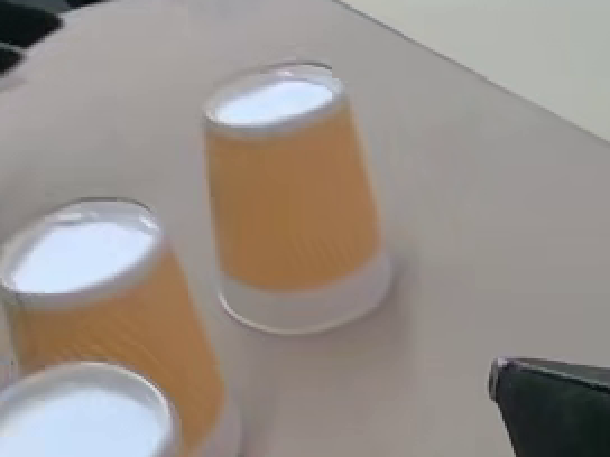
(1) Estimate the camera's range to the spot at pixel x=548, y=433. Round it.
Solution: 9 cm
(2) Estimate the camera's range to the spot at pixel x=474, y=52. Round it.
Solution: 55 cm
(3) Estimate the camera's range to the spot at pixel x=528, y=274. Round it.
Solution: 36 cm
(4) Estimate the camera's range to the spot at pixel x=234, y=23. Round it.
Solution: 67 cm
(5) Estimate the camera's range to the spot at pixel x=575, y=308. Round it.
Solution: 34 cm
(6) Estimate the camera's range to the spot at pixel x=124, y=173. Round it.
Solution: 49 cm
